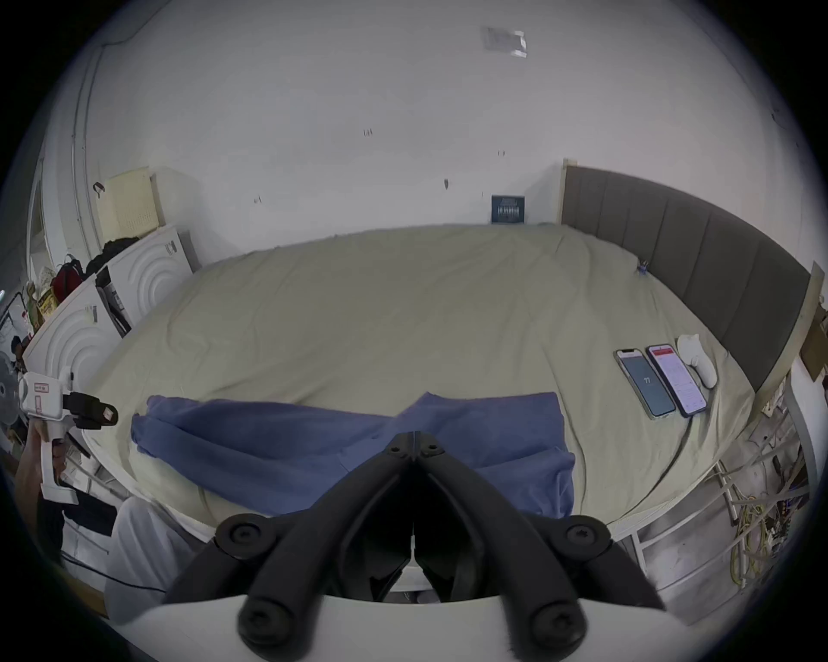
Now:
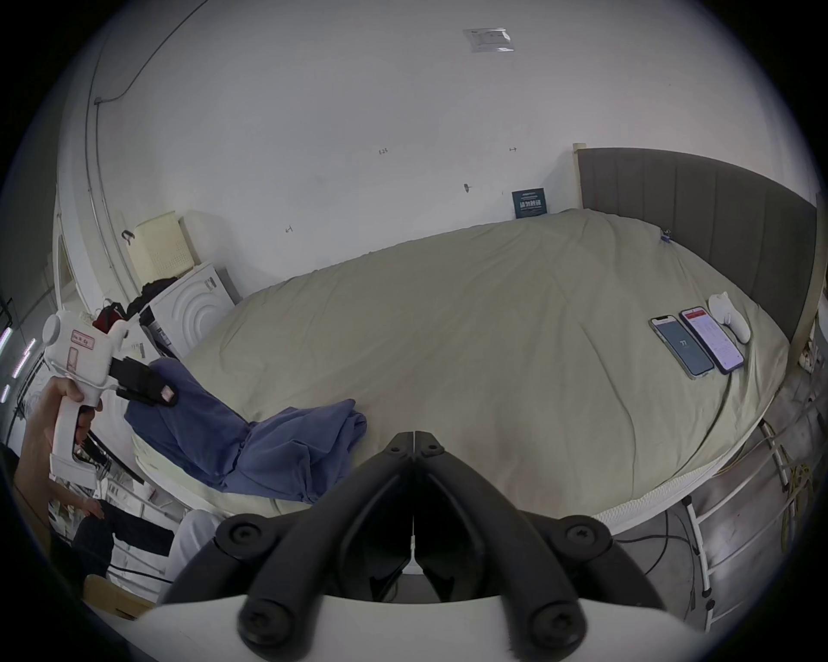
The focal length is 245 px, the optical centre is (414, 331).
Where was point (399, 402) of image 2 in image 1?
[338, 407]
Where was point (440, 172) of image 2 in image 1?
[423, 164]
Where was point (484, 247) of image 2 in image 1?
[453, 247]
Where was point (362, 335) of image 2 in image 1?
[311, 326]
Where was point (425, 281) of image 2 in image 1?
[386, 274]
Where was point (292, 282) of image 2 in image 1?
[252, 256]
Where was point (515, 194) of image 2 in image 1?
[495, 198]
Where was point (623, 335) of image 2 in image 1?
[585, 364]
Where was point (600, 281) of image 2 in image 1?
[569, 302]
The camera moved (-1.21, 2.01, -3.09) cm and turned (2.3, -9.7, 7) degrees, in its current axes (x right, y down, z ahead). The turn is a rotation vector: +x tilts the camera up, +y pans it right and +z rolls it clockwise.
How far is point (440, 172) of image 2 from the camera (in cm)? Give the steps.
Same point in image 1: (423, 164)
Lens distortion: too large to triangulate
Depth by eye: about 101.1 cm
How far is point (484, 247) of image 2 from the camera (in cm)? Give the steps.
Same point in image 1: (453, 247)
Lens distortion: small
Without the rotation = (453, 247) rotated by (-2.3, 9.7, -7) degrees = (486, 248)
Parallax in x = 486 - 484 = 2 px, too small to triangulate
Depth by eye: about 76.5 cm
